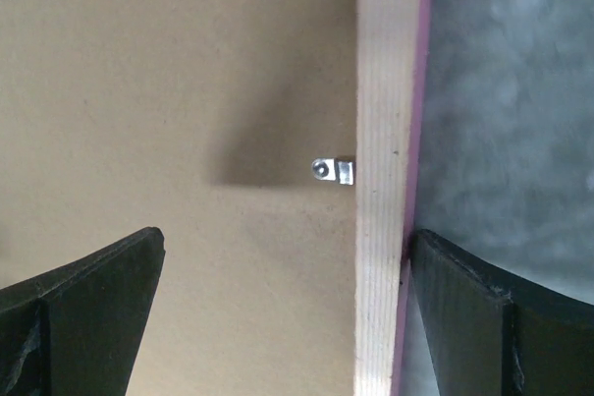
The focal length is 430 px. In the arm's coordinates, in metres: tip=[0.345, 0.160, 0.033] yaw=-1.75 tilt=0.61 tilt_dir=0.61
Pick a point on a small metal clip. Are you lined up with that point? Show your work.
Small metal clip: at (333, 170)
Spot straight below the gripper: (309, 213)
Gap right in the picture ≈ 0.009 m
Gap up in the picture ≈ 0.020 m
Picture right, in the arm's axes = (cos(yaw), sin(yaw)) = (cos(-1.75), sin(-1.75)) = (-0.178, -0.984)
Picture up, in the arm's axes = (-sin(yaw), cos(yaw)) = (0.984, -0.178)
Move = gap right × picture right + gap up × picture up = 0.009 × (-0.178, -0.984) + 0.020 × (0.984, -0.178) = (0.018, -0.012) m
Target = tip + move = (0.345, 0.160) + (0.018, -0.012) = (0.363, 0.148) m
Distance to move = √(0.018² + (-0.012)²) = 0.022 m
Lined up (within 0.02 m)? 0.022 ≥ 0.02, so no
